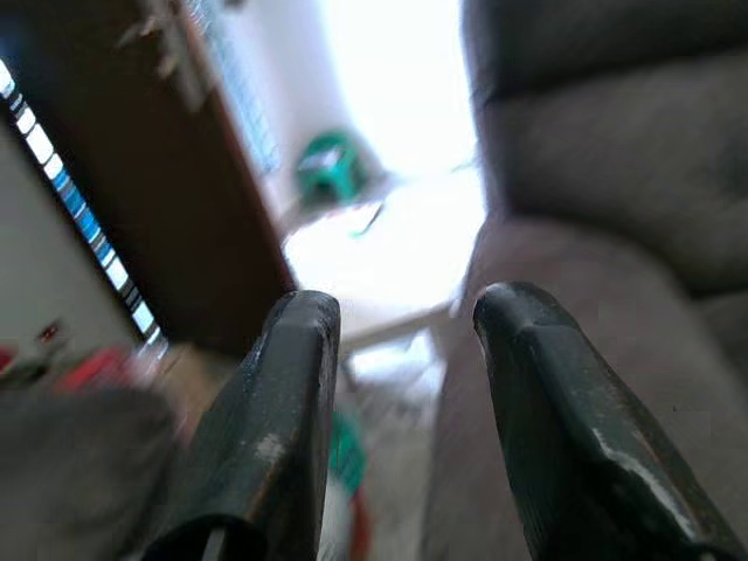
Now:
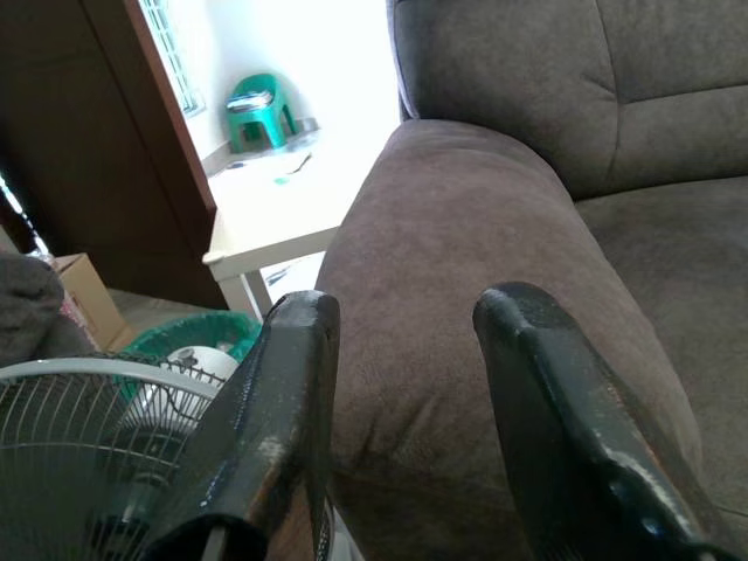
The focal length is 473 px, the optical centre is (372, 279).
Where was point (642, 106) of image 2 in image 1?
out of view
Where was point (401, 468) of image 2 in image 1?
out of view
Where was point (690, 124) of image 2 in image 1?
out of view
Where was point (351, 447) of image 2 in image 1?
out of view
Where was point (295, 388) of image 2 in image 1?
on the gripper
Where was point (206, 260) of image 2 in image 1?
hidden
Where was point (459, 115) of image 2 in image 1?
[557, 213]
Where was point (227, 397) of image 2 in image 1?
on the gripper
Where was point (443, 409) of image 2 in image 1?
out of view
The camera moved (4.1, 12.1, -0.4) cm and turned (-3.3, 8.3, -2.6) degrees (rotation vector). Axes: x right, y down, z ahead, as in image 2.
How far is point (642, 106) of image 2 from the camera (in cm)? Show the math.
Same point in image 1: out of view, so can't triangulate
Depth by eye ≈ 65.1 cm
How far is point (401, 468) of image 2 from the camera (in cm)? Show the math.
Same point in image 1: out of view, so can't triangulate
Depth by eye ≈ 28.3 cm
